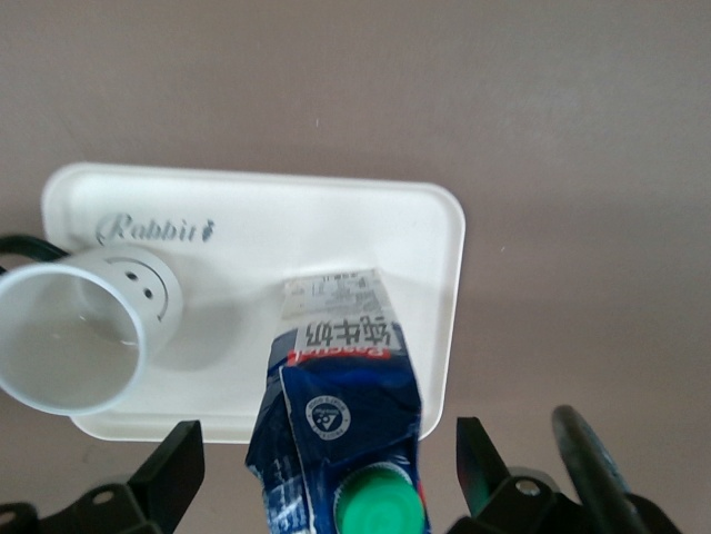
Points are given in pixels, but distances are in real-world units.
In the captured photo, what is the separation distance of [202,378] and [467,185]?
26.1cm

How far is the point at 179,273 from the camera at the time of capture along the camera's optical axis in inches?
12.82

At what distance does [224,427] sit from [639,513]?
0.33m

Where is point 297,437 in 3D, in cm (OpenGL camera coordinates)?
(-2.1, -5.8, -14.8)

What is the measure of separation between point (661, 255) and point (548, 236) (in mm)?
102

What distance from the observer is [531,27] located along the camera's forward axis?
12.04 inches

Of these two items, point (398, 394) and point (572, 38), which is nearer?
point (398, 394)

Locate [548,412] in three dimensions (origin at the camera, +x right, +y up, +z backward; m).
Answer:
(0.171, -0.129, -0.385)

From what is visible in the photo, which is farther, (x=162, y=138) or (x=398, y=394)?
(x=162, y=138)

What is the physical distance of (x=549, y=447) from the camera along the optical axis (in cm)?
39.5

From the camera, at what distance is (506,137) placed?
1.060 ft

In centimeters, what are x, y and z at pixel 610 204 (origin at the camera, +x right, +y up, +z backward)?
(20.2, 5.2, -34.1)

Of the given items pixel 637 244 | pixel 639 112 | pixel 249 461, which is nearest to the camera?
pixel 249 461

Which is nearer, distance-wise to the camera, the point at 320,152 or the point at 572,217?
the point at 320,152

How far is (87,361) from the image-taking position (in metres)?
0.29

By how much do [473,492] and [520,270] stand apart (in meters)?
0.25

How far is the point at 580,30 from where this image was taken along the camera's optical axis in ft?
1.01

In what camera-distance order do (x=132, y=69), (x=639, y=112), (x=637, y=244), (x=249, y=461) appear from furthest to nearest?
(x=637, y=244) → (x=639, y=112) → (x=132, y=69) → (x=249, y=461)

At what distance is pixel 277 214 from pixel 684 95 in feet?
1.06

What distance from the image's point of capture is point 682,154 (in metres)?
0.34

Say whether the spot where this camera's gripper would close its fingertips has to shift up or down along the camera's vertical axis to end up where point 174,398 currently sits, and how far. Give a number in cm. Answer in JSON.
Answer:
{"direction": "down", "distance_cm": 4.7}

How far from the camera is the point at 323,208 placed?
32.1 cm

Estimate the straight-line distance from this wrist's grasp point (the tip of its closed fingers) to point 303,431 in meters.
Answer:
0.02

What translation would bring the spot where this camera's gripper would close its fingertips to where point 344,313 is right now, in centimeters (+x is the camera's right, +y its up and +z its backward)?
(0.3, 3.5, -7.9)

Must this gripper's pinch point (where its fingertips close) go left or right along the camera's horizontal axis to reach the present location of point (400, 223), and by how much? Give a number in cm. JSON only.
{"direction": "right", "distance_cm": 4.3}

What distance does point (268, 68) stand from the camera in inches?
11.84
